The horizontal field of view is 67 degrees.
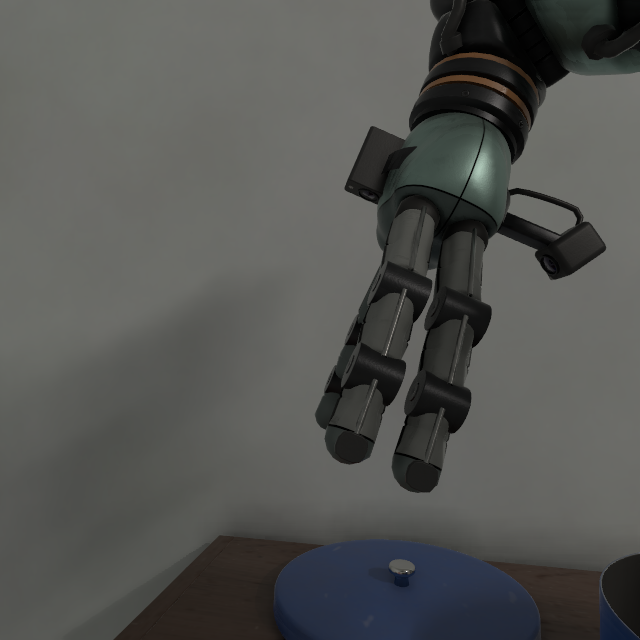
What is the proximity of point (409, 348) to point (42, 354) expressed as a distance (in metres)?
0.438

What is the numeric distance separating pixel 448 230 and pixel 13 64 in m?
0.682

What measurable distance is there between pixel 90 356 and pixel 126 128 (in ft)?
0.919

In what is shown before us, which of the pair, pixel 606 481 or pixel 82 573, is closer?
pixel 606 481

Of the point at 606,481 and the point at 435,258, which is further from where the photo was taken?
the point at 606,481

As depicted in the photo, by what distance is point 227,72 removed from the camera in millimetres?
579

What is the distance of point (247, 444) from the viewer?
541 mm

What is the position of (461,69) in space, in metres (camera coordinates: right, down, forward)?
(0.066, -0.117, 0.227)

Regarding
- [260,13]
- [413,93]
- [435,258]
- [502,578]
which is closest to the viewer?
[435,258]

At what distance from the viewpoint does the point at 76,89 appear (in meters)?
0.610

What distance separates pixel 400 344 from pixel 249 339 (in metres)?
0.403

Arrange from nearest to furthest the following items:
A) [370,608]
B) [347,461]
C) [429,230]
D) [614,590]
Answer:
[347,461] → [429,230] → [614,590] → [370,608]

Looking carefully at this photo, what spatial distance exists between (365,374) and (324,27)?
544 millimetres

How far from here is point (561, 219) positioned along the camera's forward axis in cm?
50.5

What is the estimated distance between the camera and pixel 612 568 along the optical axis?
0.895ft

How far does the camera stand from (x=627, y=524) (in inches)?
18.65

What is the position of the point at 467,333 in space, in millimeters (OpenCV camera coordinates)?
(51, 5, 167)

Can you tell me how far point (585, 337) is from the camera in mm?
493

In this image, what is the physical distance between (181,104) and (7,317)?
338mm

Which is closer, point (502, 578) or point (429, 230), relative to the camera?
point (429, 230)

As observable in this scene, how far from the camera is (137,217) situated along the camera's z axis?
58.3cm

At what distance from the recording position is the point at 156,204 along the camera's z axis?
0.581 meters

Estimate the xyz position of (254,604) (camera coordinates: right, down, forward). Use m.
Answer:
(-0.051, 0.223, 0.381)
